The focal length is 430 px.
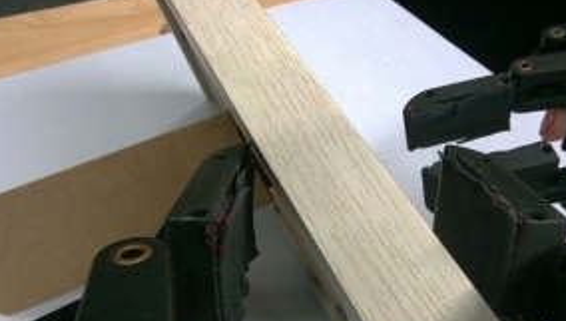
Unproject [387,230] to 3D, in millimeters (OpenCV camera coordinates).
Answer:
(21, 14, 84)

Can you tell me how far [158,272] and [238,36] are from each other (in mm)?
83

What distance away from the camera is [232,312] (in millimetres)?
79

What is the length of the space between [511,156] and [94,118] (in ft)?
0.93

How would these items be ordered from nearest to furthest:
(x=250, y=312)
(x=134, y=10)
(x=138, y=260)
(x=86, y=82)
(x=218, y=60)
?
(x=138, y=260)
(x=218, y=60)
(x=250, y=312)
(x=86, y=82)
(x=134, y=10)

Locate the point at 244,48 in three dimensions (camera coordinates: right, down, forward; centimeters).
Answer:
(-1.1, -3.2, 12.5)

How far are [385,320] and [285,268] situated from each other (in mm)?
202

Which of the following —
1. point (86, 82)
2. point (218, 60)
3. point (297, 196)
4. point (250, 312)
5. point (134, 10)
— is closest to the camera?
point (297, 196)

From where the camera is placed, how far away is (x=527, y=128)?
16.48 inches

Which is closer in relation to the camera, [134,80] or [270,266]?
[270,266]

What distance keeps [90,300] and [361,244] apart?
0.05 m

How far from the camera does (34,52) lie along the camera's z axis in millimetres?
379

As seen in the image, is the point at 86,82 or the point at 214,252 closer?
the point at 214,252

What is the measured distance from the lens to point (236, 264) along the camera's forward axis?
8.1cm

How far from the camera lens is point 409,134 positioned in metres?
0.16

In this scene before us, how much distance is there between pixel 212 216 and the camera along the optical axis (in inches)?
2.90

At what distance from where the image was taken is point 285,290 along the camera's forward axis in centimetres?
26.4

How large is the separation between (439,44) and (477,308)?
469 mm

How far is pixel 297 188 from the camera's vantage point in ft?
0.30

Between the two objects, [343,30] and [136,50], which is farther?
[343,30]

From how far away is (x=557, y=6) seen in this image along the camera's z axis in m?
0.86

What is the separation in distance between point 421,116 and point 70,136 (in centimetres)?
24.9

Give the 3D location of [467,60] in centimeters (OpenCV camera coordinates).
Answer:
(20.9, -11.3, 47.9)
